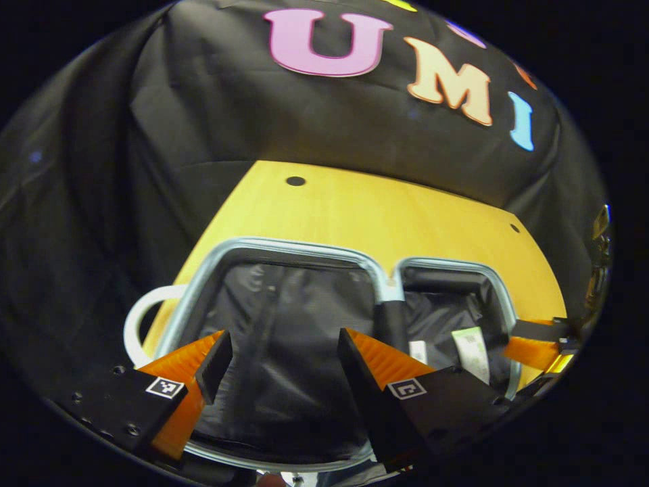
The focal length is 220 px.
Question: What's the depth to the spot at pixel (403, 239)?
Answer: 43 centimeters.

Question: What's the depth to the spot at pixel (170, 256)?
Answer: 66 centimeters.

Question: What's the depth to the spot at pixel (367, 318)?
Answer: 23 centimeters.

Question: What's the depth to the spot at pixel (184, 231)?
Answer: 70 centimeters.

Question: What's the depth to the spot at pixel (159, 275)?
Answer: 62 centimeters.

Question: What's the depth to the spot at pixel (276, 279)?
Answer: 26 centimeters.

